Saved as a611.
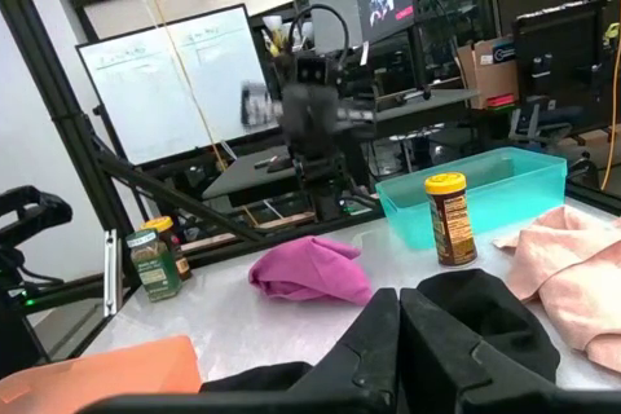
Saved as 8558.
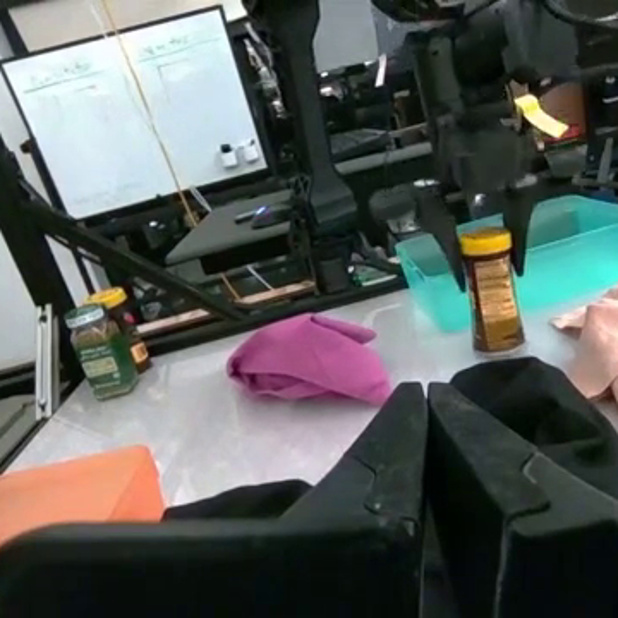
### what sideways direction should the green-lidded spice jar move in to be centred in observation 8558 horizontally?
Right.

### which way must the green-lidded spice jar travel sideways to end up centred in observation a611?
Right.

